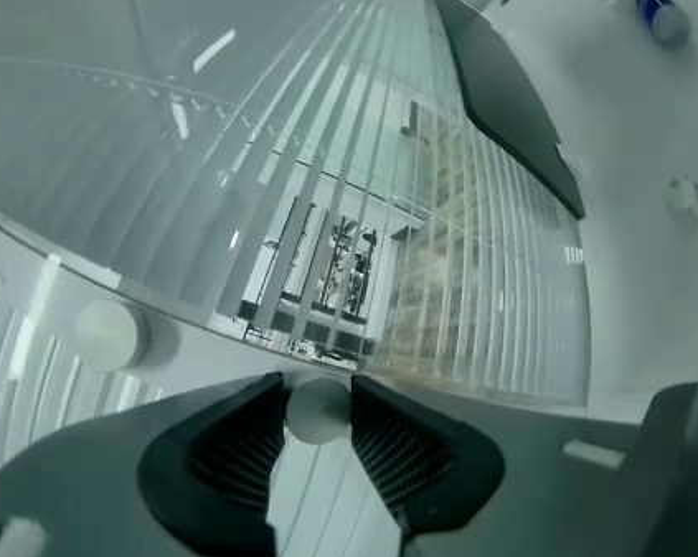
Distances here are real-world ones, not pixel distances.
distance between the point at (216,327) and the point at (514,304) = 0.23 meters.
small round white control knob position in the image = (319,411)
closer to viewer the point at (532,234) vs the point at (405,279) = The point at (405,279).
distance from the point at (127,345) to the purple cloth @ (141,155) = Not found.
